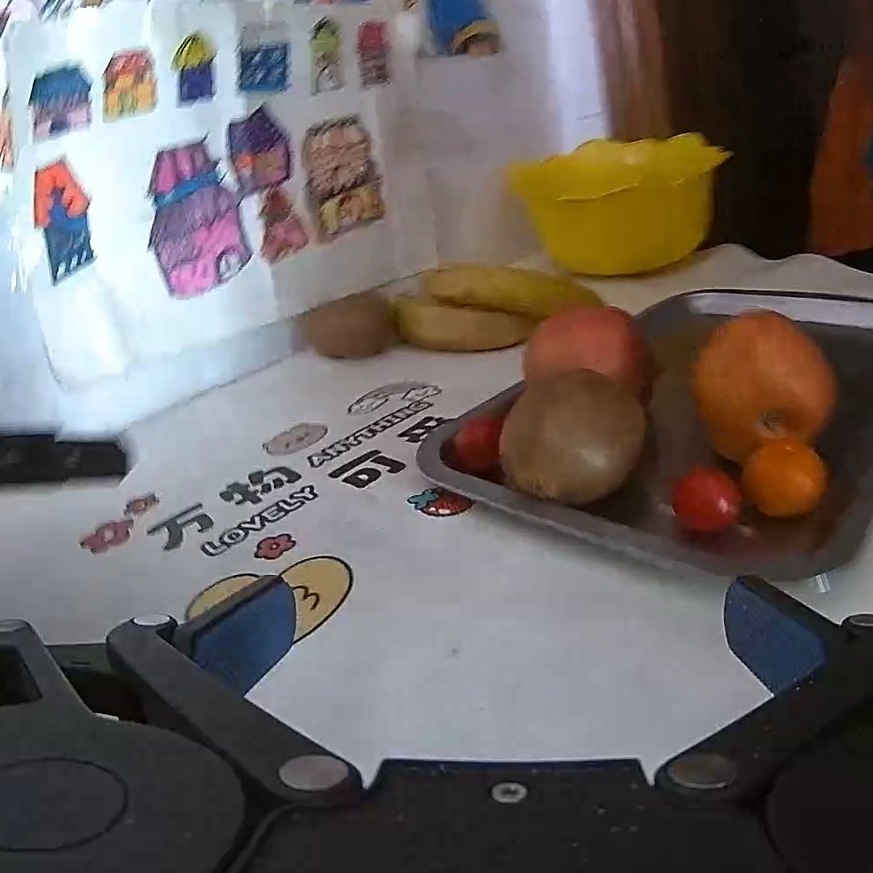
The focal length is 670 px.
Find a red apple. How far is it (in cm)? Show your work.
Location: (587, 343)
Edges: (531, 337), (644, 353)
Size in the image = √((644 - 531)² + (353 - 337)²) = 114 px
True size ≈ 5.8 cm
Depth = focal length × true size / size in the image = 670 × 5.8 / 114 = 34.1 cm
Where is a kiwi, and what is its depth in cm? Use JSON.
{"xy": [574, 436], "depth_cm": 26.3}
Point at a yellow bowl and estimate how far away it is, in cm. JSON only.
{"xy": [618, 201], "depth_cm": 53.0}
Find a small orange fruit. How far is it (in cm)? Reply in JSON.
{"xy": [784, 476], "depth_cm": 24.4}
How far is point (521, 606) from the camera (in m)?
0.230
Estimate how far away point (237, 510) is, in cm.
30.9
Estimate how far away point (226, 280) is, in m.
0.455
